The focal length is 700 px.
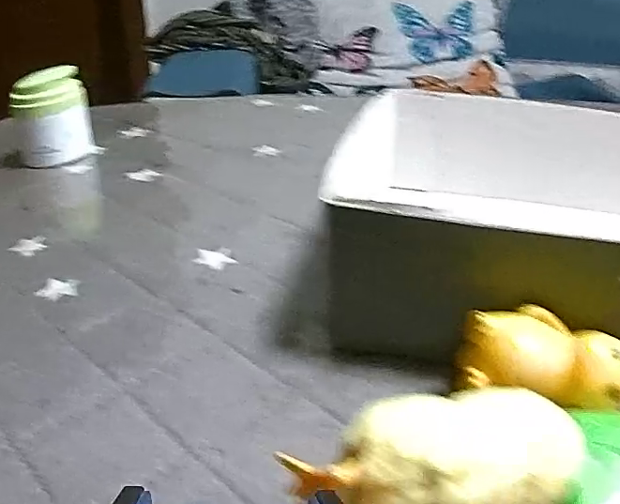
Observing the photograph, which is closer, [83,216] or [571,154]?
[571,154]

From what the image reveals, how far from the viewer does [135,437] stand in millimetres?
260

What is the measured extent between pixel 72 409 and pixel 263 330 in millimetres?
98

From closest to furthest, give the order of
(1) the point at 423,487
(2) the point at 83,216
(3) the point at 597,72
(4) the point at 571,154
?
(1) the point at 423,487 → (4) the point at 571,154 → (2) the point at 83,216 → (3) the point at 597,72

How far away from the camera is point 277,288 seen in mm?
366

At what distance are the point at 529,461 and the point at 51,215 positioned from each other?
0.394m

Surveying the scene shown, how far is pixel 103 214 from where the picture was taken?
475 millimetres

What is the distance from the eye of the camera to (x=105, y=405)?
0.279 m

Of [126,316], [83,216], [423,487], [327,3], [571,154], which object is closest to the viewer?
[423,487]

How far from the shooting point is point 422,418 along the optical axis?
18.5 cm

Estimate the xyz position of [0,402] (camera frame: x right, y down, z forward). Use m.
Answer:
(-0.136, 0.065, 0.282)

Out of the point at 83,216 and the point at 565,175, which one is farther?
the point at 83,216

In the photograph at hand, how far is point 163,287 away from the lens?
371 mm

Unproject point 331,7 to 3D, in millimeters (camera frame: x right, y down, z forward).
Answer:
(63, -611, 1676)

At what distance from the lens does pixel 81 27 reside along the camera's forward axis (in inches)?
86.73

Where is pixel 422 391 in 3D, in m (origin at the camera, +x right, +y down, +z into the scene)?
(0.047, 0.057, 0.283)

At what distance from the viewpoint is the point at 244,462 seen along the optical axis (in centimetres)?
24.7

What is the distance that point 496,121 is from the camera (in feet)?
1.394

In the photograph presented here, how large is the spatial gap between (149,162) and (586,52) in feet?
5.638

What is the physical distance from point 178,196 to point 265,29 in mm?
1241

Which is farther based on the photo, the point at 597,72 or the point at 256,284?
the point at 597,72

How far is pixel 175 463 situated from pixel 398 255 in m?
0.118

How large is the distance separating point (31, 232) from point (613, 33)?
192.5 centimetres
